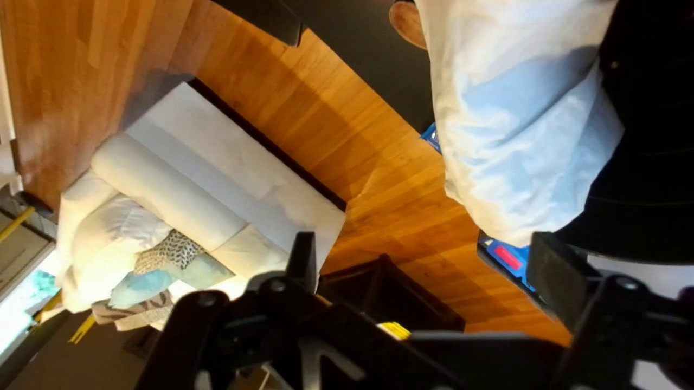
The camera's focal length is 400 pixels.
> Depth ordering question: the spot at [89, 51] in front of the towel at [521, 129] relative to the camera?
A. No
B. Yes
A. No
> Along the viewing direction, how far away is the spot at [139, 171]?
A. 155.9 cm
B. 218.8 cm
A. 155.9 cm
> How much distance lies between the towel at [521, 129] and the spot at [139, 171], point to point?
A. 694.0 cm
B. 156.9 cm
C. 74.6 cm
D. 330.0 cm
B. 156.9 cm
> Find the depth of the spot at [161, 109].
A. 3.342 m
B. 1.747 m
B. 1.747 m
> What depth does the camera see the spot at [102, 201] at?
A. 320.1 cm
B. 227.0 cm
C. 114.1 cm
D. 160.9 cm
D. 160.9 cm
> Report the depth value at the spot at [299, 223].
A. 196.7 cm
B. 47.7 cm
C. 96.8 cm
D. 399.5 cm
A. 196.7 cm
